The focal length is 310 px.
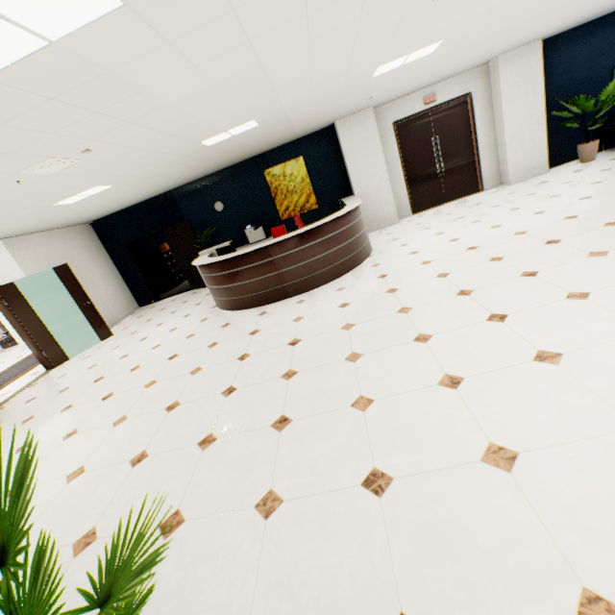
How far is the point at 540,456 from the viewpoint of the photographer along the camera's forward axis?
1766 mm

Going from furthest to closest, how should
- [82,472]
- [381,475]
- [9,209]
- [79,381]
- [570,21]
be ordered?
[570,21], [79,381], [9,209], [82,472], [381,475]

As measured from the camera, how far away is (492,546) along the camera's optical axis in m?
1.47

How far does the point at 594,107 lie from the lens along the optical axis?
791 centimetres

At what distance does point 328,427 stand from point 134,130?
150 inches

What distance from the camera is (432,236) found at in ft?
21.0

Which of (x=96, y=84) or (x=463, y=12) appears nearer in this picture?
(x=96, y=84)

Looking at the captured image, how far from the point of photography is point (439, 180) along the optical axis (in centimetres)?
879

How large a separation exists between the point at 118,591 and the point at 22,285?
876cm

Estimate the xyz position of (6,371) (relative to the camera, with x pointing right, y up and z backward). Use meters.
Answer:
(-8.40, -1.78, -8.58)

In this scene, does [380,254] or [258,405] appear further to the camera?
[380,254]

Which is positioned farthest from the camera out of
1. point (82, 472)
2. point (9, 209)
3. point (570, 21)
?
point (570, 21)

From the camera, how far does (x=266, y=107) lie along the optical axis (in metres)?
4.50

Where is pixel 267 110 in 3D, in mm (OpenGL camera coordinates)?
(-610, 3008, -4707)

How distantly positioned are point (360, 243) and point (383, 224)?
284 centimetres

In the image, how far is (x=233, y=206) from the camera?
919cm

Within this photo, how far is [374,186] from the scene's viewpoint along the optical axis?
847cm

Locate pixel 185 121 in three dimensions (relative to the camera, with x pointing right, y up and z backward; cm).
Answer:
(-152, 232, -384)

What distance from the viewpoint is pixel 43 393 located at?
5781mm

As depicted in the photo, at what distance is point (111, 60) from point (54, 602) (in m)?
2.91

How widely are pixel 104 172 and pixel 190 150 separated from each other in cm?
142

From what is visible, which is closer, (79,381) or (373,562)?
(373,562)

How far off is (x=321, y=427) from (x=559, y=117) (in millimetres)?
10355
